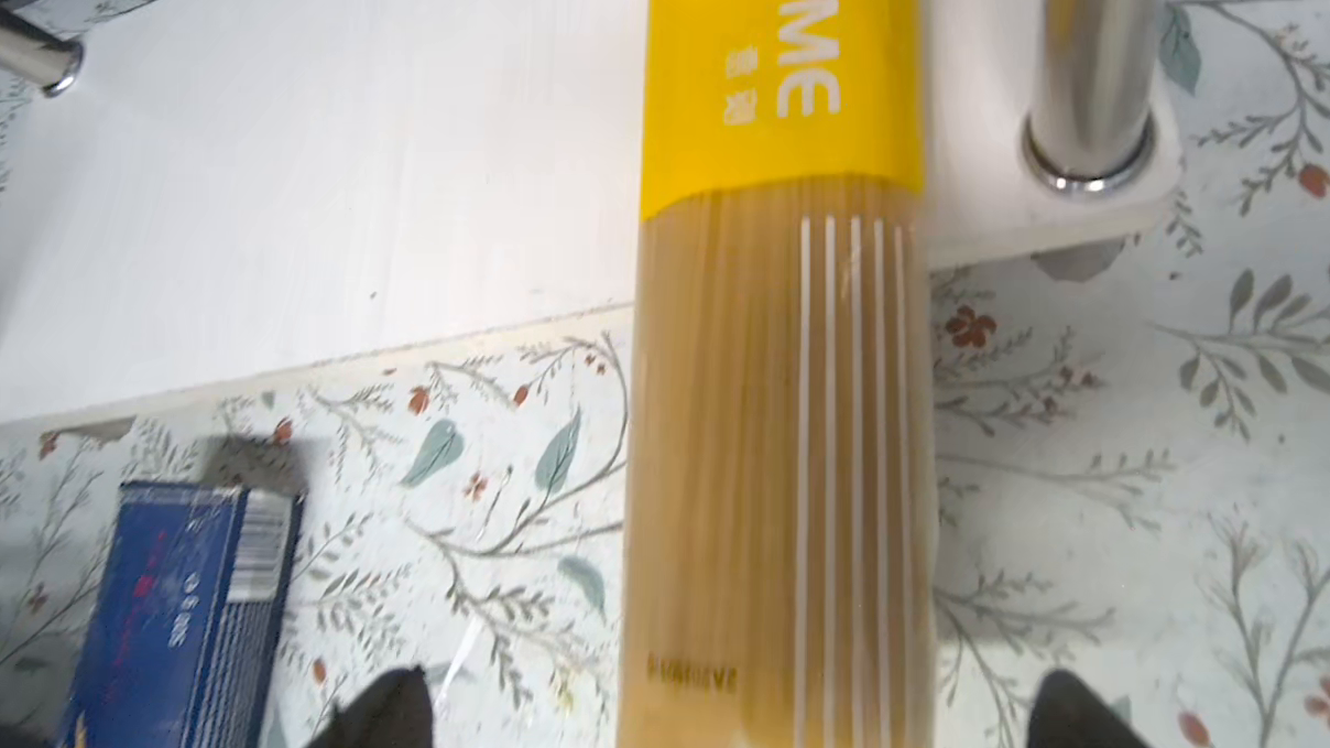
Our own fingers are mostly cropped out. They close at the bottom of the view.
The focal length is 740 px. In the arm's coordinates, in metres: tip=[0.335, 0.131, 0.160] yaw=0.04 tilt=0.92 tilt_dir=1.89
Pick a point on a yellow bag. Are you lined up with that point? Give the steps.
Yellow bag: at (777, 629)
Where the gripper would land if it went straight down: (818, 682)
Error right in the image ≈ -0.007 m
Error up in the image ≈ 0.009 m
Image right, in the arm's axes = (cos(yaw), sin(yaw)) = (cos(0.04), sin(0.04)) = (0.999, 0.040)
Image up, in the arm's axes = (-sin(yaw), cos(yaw)) = (-0.040, 0.999)
Move = error right · image right + error up · image up = -0.007 · (0.999, 0.040) + 0.009 · (-0.040, 0.999) = (-0.007, 0.009) m
New position = tip + move = (0.335, 0.131) + (-0.007, 0.009) = (0.328, 0.140) m
Distance to move = √((-0.007)² + 0.009²) = 0.011 m
Lined up (within 0.02 m)? 0.011 < 0.02, so yes
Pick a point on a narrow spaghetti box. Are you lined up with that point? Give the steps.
Narrow spaghetti box: at (167, 694)
Where the gripper would land if it went straight down: (818, 682)
Error right in the image ≈ -0.260 m
Error up in the image ≈ -0.010 m
Image right, in the arm's axes = (cos(yaw), sin(yaw)) = (cos(0.04), sin(0.04)) = (0.999, 0.040)
Image up, in the arm's axes = (-sin(yaw), cos(yaw)) = (-0.040, 0.999)
Move = error right · image right + error up · image up = -0.260 · (0.999, 0.040) + (-0.010) · (-0.040, 0.999) = (-0.259, -0.020) m
New position = tip + move = (0.335, 0.131) + (-0.259, -0.020) = (0.076, 0.111) m
Distance to move = √((-0.259)² + (-0.020)²) = 0.260 m
Lined up (within 0.02 m)? 0.260 ≥ 0.02, so no
